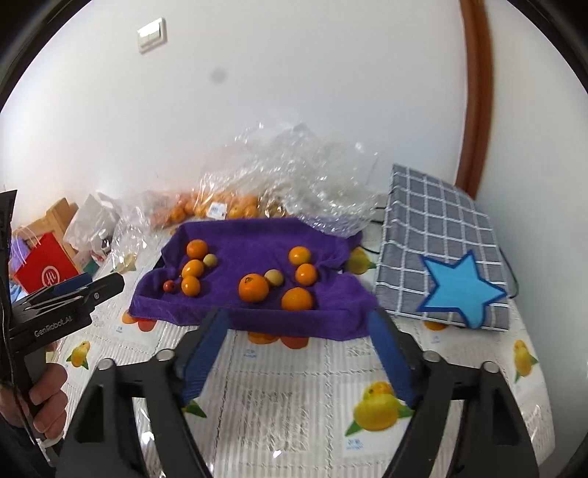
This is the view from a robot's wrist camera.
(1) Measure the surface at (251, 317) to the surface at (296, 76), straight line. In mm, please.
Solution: 491 millimetres
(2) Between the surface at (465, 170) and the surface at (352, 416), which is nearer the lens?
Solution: The surface at (352, 416)
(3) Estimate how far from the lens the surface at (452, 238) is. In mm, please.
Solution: 343 millimetres
